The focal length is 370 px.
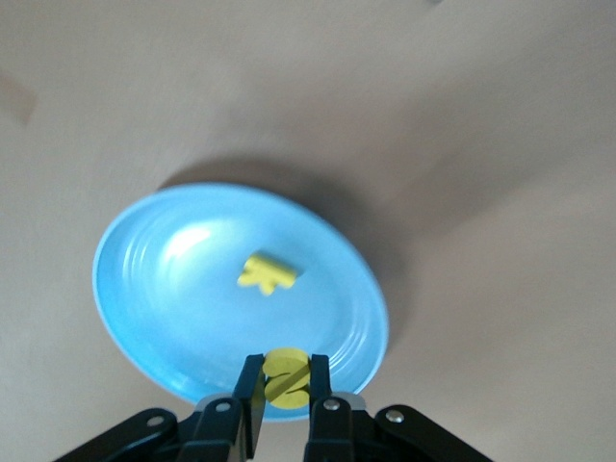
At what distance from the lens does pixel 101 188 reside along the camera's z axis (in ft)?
0.779

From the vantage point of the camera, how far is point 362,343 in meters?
0.251

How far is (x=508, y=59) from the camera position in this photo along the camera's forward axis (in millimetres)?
171

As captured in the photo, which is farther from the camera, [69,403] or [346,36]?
[69,403]

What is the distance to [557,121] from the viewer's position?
18.1cm

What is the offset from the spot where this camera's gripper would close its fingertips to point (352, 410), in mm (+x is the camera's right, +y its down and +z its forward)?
(24, -5, -43)

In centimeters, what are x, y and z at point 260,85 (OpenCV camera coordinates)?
(-2.6, -7.8, 19.3)

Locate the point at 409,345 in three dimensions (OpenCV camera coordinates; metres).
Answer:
(0.070, 0.078, 0.264)

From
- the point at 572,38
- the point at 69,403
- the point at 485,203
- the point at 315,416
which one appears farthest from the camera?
the point at 69,403

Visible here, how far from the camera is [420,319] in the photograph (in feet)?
0.826

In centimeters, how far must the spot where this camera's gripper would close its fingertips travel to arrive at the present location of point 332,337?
10.1

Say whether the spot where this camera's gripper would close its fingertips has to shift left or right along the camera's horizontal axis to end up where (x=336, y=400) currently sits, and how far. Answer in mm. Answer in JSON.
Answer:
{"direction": "right", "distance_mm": 18}

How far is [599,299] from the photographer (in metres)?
0.225

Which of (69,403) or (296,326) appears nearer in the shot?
(296,326)

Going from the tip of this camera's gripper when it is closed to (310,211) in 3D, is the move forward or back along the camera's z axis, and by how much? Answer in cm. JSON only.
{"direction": "forward", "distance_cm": 5.9}

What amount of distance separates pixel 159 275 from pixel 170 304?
0.084ft

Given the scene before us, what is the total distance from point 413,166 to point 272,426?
10.50 inches

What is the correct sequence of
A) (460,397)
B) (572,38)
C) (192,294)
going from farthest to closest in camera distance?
1. (460,397)
2. (192,294)
3. (572,38)

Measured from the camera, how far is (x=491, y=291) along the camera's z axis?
0.233 metres

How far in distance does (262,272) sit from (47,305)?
197 millimetres

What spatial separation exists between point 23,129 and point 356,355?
256 mm

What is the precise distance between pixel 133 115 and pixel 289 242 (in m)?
0.115

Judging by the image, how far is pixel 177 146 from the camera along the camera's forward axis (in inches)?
8.49

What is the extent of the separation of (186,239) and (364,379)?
15.3 cm

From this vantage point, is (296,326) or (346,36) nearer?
(346,36)

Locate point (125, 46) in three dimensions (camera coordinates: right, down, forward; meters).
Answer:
(-0.097, -0.098, 0.193)

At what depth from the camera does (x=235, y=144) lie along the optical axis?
210 mm
